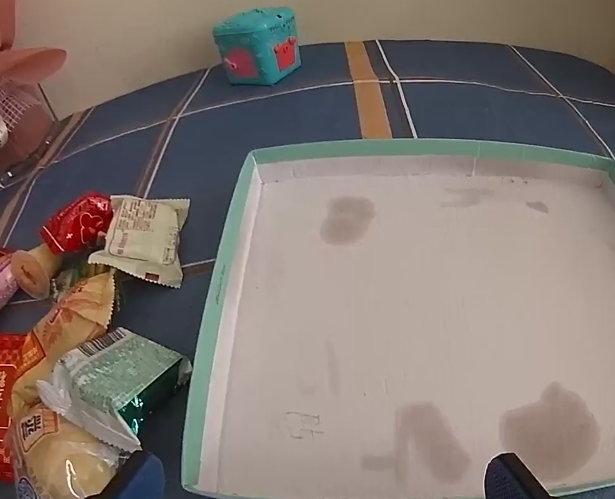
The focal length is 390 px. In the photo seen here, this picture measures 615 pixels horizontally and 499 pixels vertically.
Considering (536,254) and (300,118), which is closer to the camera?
(536,254)

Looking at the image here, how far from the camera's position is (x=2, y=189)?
448mm

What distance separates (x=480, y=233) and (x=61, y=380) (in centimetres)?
26.4

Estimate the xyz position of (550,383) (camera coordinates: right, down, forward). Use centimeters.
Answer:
(12.8, 6.4, 16.6)

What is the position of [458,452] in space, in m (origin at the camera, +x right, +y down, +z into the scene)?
(0.071, 0.092, 0.153)

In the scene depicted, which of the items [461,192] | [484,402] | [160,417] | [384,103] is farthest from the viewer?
[384,103]

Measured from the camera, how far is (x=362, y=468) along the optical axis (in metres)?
0.16

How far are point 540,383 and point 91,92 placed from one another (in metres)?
0.69

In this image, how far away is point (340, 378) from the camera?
0.19m

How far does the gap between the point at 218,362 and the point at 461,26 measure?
0.56 m

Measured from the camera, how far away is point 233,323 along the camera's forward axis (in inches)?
8.59

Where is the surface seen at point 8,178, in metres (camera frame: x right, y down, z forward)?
(-0.456, -0.141, 0.466)

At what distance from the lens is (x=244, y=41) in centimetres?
39.3

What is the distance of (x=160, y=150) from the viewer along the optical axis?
1.227 ft

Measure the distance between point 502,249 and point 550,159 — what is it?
3.93 inches

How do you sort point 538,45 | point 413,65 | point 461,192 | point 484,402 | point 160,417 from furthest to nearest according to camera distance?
point 538,45, point 413,65, point 461,192, point 160,417, point 484,402

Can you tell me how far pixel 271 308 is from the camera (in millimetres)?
223

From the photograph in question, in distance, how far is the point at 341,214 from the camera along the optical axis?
0.27 meters

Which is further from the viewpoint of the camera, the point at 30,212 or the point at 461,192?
the point at 30,212

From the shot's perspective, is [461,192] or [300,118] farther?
[300,118]

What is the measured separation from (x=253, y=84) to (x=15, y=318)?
359 millimetres

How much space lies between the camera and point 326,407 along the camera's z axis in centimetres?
17.9

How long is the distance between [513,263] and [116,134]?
1.474ft
